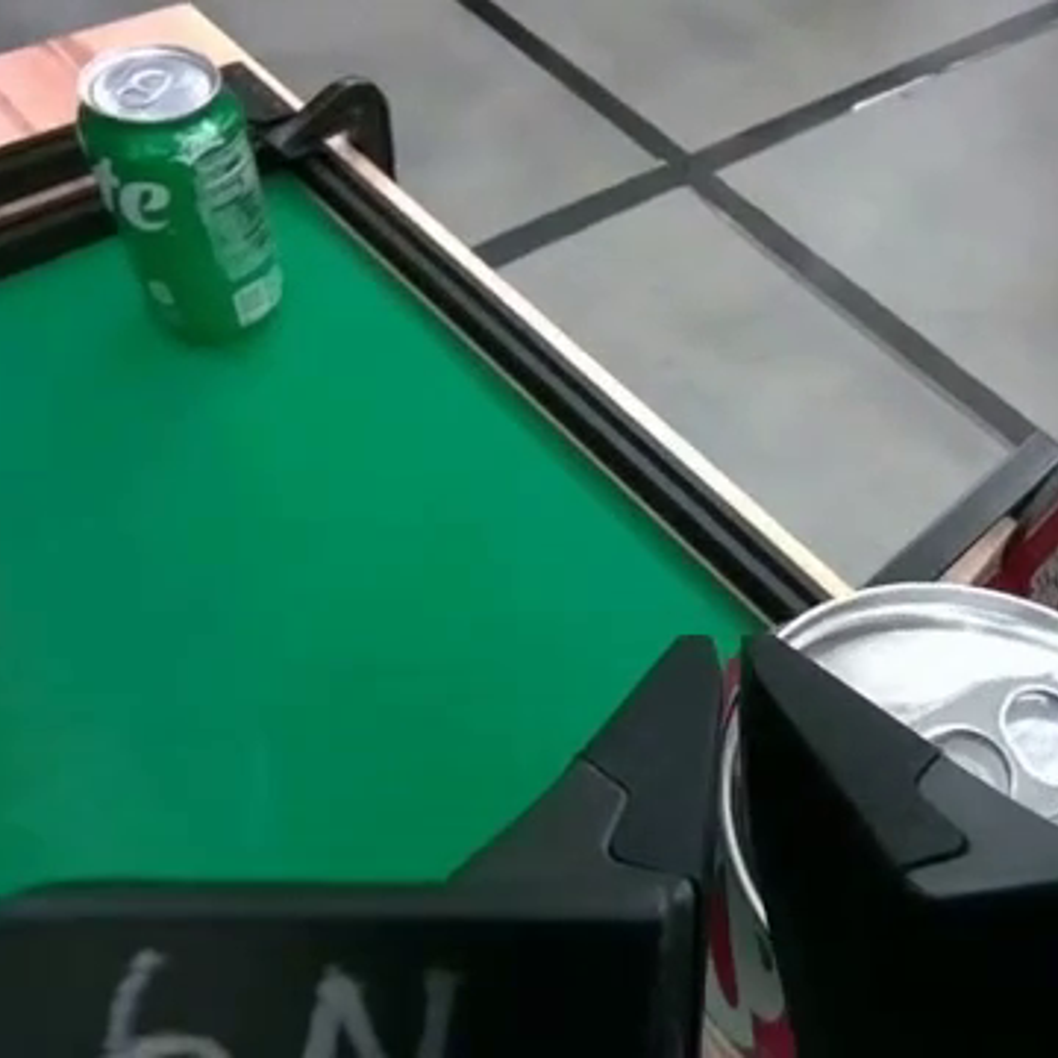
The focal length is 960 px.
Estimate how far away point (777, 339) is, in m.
1.702
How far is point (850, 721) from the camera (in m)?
0.082
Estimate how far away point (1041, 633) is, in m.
0.118
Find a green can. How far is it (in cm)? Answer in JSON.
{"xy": [160, 113], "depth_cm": 38.0}
